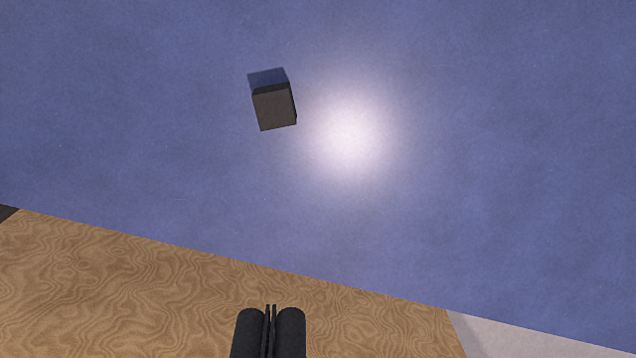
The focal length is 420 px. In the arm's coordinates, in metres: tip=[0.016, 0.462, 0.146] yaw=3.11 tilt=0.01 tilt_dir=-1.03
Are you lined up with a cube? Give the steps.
Cube: at (274, 106)
Spot straight below the gripper: (293, 116)
Error right in the picture ≈ -0.014 m
Error up in the picture ≈ 0.009 m
Picture right, in the arm's axes = (cos(yaw), sin(yaw)) = (cos(3.11), sin(3.11)) = (-1.000, 0.032)
Picture up, in the arm's axes = (-sin(yaw), cos(yaw)) = (-0.032, -1.000)
Move = error right · picture right + error up · picture up = -0.014 · (-1.000, 0.032) + 0.009 · (-0.032, -1.000) = (0.014, -0.009) m
New position = tip + move = (0.016, 0.462) + (0.014, -0.009) = (0.030, 0.453) m
Length of the move = √(0.014² + (-0.009)²) = 0.017 m
Lined up (within 0.02 m)? 0.017 < 0.02, so yes
